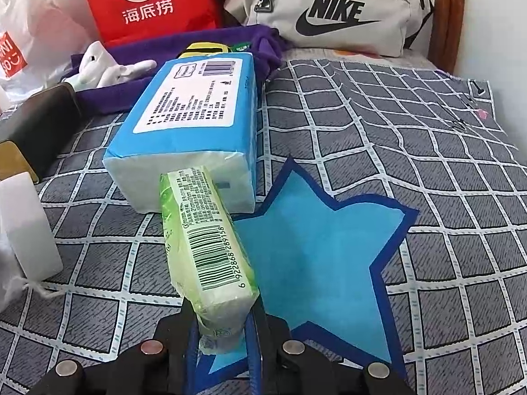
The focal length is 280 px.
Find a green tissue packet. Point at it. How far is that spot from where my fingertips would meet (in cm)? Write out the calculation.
Where the fingertips would meet: pixel (225, 299), depth: about 12.9 cm
Green tissue packet: pixel (203, 241), depth: about 10.5 cm
Forward = object depth - fingertip depth = 10.5 - 12.9 = -2.4 cm
Right of the fingertips: about -0.8 cm
Down from the fingertips: about -3.0 cm
Straight-line distance = sqrt(forward^2 + right^2 + down^2) = sqrt((-2.4)^2 + (-0.8)^2 + (-3.0)^2) = 3.9 cm
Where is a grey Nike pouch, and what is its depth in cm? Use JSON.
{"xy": [330, 6], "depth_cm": 31.3}
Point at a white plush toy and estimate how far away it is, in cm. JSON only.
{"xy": [108, 69], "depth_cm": 32.6}
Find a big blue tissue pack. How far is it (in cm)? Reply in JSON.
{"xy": [190, 119], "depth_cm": 16.2}
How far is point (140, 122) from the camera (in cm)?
17.0
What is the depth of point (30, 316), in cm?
15.6
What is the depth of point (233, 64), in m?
0.210
